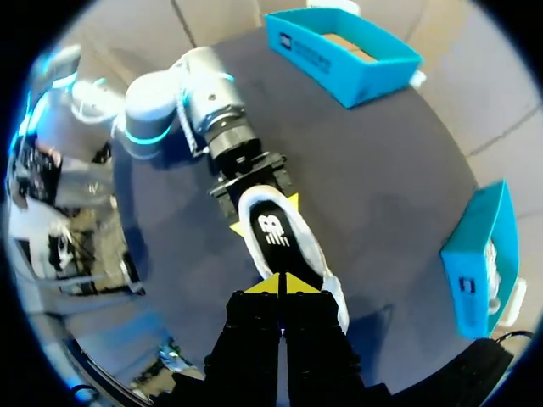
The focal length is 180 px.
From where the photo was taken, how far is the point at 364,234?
31.2 cm

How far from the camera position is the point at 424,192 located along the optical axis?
321 millimetres

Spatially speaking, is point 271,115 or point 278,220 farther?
point 271,115

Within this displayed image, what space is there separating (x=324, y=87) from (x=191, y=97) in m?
0.318

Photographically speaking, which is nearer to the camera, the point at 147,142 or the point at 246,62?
the point at 147,142

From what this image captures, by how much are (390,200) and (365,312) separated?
23.4cm

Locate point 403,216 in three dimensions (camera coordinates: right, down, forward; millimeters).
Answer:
(252, 17, 315)

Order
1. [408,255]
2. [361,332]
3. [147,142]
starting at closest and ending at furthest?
1. [147,142]
2. [361,332]
3. [408,255]

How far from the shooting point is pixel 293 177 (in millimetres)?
334

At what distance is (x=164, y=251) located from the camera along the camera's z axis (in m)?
0.315

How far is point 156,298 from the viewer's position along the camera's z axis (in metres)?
0.295

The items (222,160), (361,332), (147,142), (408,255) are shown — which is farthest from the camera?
(408,255)

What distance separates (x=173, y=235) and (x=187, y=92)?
0.278 m

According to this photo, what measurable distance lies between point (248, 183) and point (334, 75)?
1.020ft

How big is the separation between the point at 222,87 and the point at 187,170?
195mm

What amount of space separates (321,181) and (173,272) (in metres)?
0.356

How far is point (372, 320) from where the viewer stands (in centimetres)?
28.1

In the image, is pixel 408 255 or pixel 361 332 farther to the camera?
pixel 408 255

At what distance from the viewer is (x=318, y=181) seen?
331mm

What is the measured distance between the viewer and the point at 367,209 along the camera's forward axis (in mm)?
319

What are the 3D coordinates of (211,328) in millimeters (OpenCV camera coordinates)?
(-148, 248, 285)

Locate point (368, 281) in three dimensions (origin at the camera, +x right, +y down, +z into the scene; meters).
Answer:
(0.164, 0.140, 0.297)

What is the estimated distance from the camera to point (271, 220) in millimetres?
276
